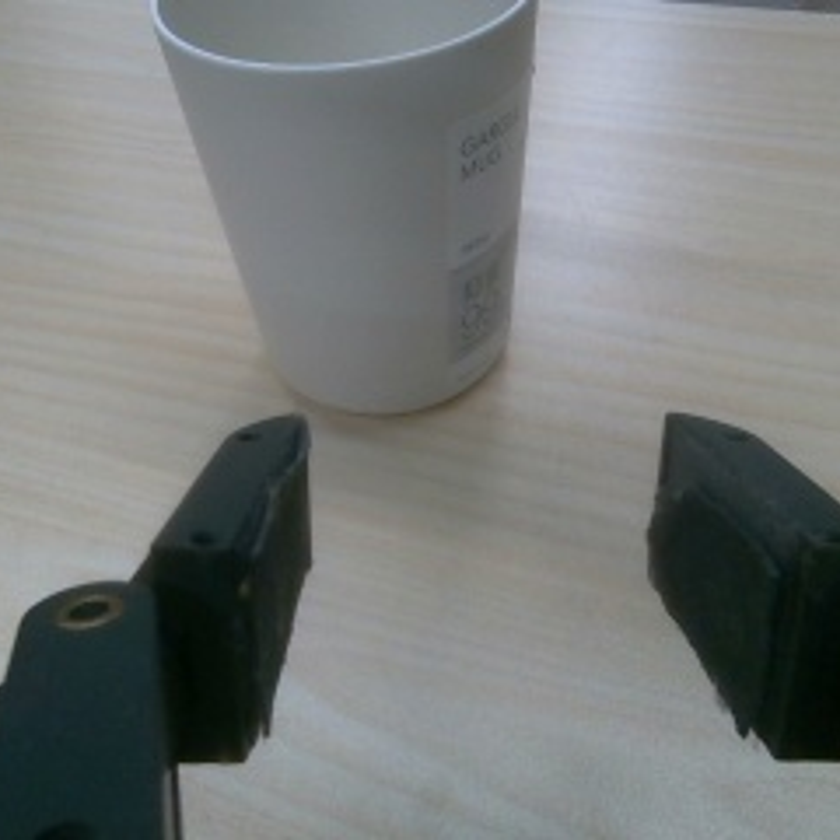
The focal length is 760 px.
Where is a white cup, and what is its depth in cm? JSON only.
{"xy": [351, 96], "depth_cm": 13.1}
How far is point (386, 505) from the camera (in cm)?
18.7
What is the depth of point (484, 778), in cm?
14.6
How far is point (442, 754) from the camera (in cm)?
14.9
